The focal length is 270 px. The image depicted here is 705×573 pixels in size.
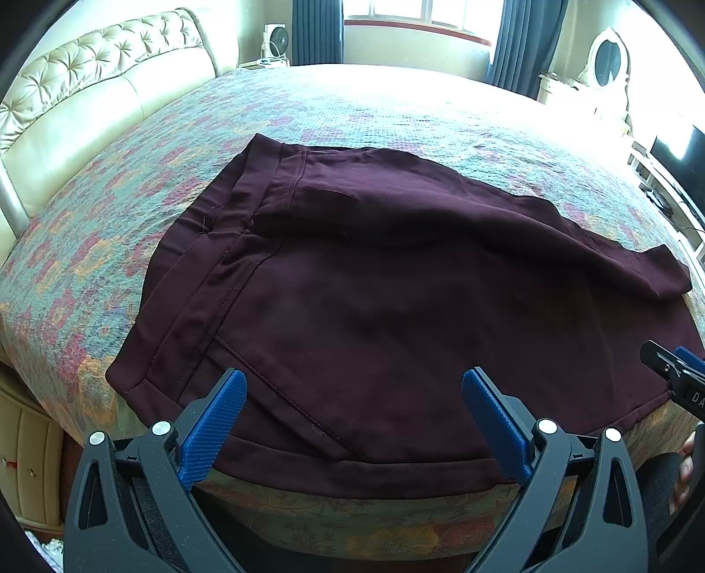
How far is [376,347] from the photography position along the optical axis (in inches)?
6.52

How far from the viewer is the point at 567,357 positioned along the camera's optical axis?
0.161 m

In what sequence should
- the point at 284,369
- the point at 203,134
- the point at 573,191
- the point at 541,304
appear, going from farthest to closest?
the point at 203,134 → the point at 573,191 → the point at 541,304 → the point at 284,369

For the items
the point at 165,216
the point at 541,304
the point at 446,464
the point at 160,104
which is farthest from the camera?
the point at 160,104

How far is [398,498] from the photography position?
11.9 centimetres

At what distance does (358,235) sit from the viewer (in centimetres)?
21.2

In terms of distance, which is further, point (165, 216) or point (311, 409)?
point (165, 216)

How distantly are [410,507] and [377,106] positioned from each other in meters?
0.669

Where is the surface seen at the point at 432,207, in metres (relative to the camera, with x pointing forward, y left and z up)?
(0.197, -0.061, 0.069)

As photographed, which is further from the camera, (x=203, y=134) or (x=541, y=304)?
(x=203, y=134)

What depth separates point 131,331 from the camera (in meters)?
0.159

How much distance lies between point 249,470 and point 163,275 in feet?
0.555

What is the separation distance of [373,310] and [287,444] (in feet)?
0.332

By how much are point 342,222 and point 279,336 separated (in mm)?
104

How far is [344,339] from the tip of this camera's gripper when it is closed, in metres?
0.039

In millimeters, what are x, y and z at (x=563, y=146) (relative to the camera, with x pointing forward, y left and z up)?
(514, -613, 437)

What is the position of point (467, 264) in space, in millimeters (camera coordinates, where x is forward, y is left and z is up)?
(191, -86, 24)

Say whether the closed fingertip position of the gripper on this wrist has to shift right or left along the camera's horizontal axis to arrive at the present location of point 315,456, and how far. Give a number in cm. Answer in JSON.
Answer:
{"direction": "left", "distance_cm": 2.1}

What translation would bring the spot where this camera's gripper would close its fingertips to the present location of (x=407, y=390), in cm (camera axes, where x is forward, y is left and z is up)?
(2.1, -3.2, -2.1)

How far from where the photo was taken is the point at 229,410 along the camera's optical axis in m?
0.093

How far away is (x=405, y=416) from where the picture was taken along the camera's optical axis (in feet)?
0.468

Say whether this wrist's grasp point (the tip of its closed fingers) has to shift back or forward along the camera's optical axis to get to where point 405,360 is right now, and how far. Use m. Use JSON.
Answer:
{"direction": "forward", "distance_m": 0.030}

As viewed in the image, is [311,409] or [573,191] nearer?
[311,409]

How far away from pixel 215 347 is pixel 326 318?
7.8cm

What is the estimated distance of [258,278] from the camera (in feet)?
0.633

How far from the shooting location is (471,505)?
11.9 centimetres

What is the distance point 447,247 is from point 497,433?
153 millimetres
